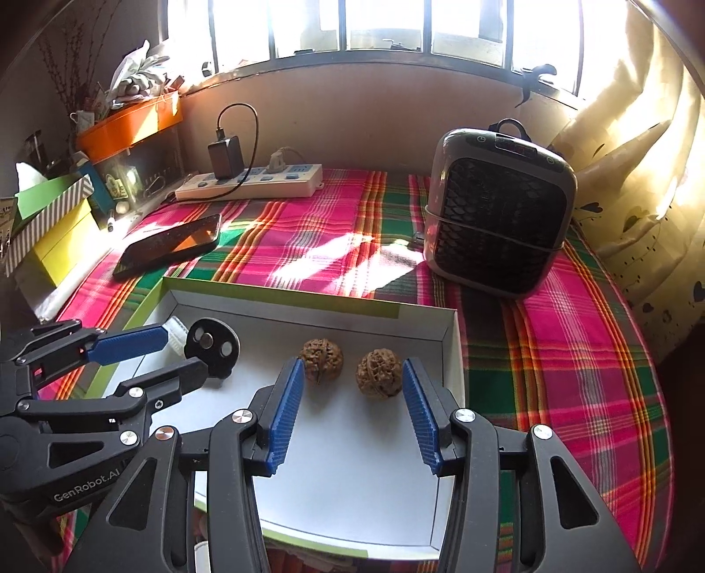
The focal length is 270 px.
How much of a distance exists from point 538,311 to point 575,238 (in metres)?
0.224

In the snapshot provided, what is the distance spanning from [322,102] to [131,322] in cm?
44.3

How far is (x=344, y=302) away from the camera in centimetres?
17.8

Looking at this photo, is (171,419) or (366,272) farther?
(366,272)

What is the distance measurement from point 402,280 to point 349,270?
0.049m

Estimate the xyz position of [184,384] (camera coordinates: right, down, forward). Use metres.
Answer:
(-0.086, 0.046, 0.116)

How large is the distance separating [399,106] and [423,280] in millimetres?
327

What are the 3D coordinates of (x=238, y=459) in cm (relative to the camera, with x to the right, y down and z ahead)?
(-3.0, 4.4, 5.9)

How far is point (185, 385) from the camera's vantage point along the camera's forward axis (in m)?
0.117

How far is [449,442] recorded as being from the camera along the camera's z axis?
70mm

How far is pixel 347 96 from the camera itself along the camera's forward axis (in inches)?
14.67

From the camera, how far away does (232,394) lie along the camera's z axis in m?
0.163

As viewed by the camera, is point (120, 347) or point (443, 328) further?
point (443, 328)

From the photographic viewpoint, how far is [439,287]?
9.06 inches

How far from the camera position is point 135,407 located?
0.077 metres

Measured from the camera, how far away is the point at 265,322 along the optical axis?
0.205 m

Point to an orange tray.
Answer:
(128, 124)
